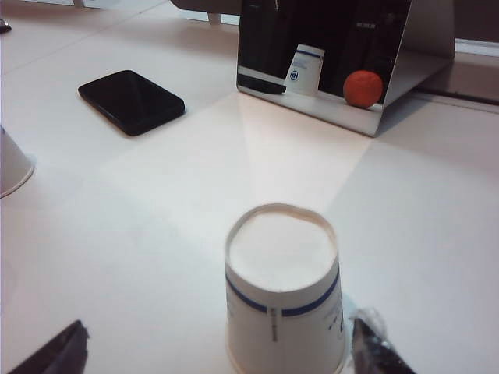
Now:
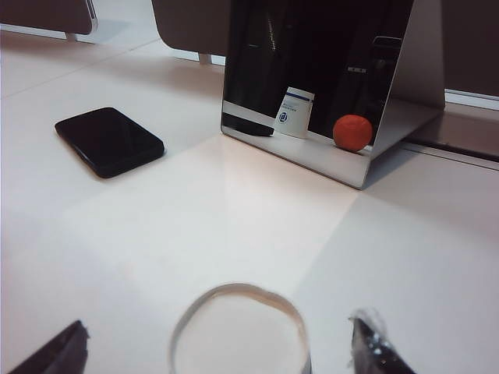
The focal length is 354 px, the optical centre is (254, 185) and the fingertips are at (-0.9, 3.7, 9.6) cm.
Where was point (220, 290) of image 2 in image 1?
[260, 209]
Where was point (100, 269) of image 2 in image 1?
[140, 215]
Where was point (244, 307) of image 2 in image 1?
[282, 221]
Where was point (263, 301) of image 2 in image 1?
[297, 217]
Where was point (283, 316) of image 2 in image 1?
[315, 227]
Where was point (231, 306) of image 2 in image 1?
[270, 222]
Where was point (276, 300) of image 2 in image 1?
[308, 215]
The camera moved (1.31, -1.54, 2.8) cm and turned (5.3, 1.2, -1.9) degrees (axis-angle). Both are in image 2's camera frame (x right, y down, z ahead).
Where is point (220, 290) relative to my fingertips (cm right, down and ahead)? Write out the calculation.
Match in image 1: (260, 209)
Lens distortion: small
Corrected for the turn = (260, 209) rotated by (-5.3, -1.2, 1.9) degrees = (251, 242)
Parallax in y = 242 - 290 = -48 px
Pixels from centre = 242 - 185 = 57 px
Depth = (focal length * move down - pixels from centre * move ahead) / parallax = (354 * (-1.54) - 57 * 2.8) / (-48) = (-545.16 - 159.6) / (-48) = -704.76 / (-48) = 14.7 cm
Right of the camera = (x - centre x) * depth / focal length = (220 - 254) * 14.7 / 354 = -1.4 cm
Down from the camera = (y - centre y) * depth / focal length = (290 - 185) * 14.7 / 354 = 4.4 cm
From the fingertips = (right, down, depth) - fingertips = (-1.4, 4.4, 14.7) - (-0.9, 3.7, 9.6) = (-0.5, 0.7, 5.1) cm
Between the fingers? no
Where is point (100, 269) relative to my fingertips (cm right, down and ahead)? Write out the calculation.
Match in image 1: (140, 215)
Lens distortion: small
Corrected for the turn = (140, 215) rotated by (-5.3, -1.2, 1.9) degrees = (129, 245)
Parallax in x = 129 - 100 = 29 px
Pixels from centre = 129 - 254 = -125 px
Depth = (focal length * move right - pixels from centre * move ahead) / parallax = (354 * 1.31 - (-125) * 2.8) / 29 = (463.74 - (-350)) / 29 = 813.74 / 29 = 28.1 cm
Right of the camera = (x - centre x) * depth / focal length = (100 - 254) * 28.1 / 354 = -12.2 cm
Down from the camera = (y - centre y) * depth / focal length = (269 - 185) * 28.1 / 354 = 6.7 cm
From the fingertips = (right, down, depth) - fingertips = (-12.2, 6.7, 28.1) - (-0.9, 3.7, 9.6) = (-11.3, 3.0, 18.5) cm
Between the fingers? no
